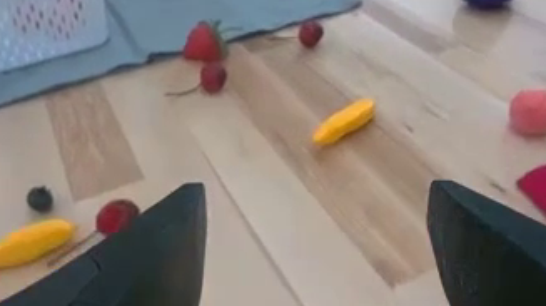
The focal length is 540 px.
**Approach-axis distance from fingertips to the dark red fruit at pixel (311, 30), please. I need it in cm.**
Approximately 38.1 centimetres.

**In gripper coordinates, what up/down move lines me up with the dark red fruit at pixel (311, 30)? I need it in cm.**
4.9 centimetres down.

